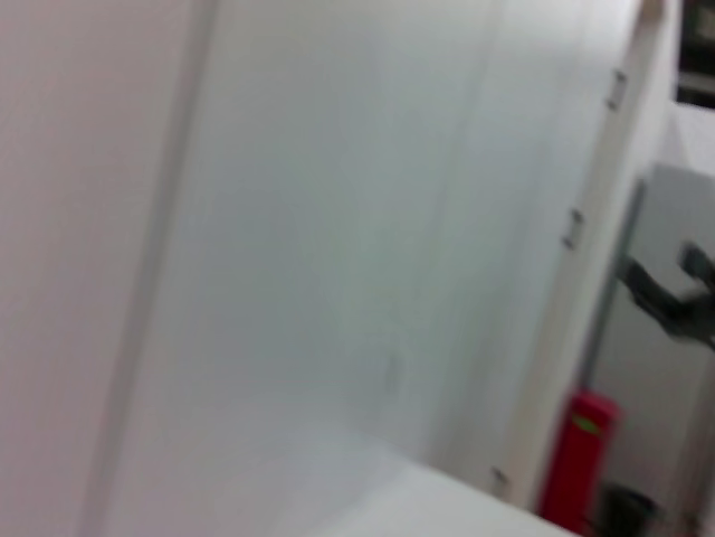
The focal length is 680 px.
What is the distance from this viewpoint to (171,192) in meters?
0.296

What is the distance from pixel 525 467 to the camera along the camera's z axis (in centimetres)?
104.3

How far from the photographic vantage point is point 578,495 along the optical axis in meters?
1.140
